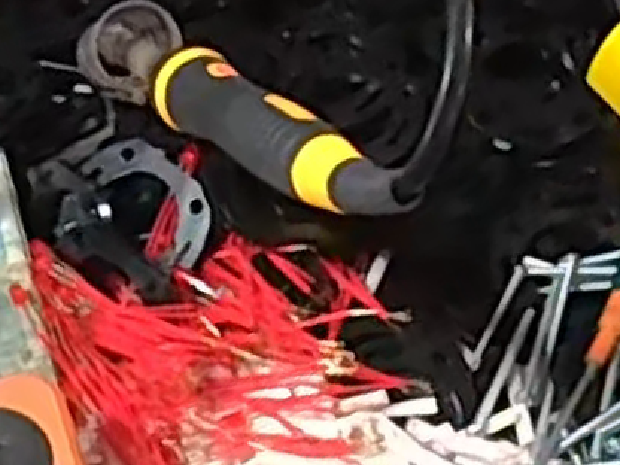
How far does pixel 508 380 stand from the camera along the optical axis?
0.389 metres

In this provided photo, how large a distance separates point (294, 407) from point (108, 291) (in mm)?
88

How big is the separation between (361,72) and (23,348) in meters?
0.170

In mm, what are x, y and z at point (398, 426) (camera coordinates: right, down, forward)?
(29, 65, 382)

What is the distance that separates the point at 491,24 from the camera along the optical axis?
1.510 ft

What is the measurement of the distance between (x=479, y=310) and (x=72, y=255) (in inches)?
5.77

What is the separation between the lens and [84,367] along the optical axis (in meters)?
0.375

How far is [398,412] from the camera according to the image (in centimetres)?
38.3

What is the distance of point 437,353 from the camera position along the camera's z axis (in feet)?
1.282

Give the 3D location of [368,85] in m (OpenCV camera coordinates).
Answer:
(0.023, -0.056, 0.448)

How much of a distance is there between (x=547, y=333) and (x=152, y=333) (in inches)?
5.34

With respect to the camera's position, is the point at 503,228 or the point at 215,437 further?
the point at 503,228

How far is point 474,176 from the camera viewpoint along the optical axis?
0.434 metres

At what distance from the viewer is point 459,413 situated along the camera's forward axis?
379 millimetres

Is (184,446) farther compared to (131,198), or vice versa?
(131,198)

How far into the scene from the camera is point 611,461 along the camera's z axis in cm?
35.8

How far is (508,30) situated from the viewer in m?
0.461

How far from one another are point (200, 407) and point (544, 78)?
196mm

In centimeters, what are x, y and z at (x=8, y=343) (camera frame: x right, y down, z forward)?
(-10.1, 3.7, 38.2)

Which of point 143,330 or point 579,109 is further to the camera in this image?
point 579,109

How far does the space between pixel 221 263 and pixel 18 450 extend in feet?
0.406
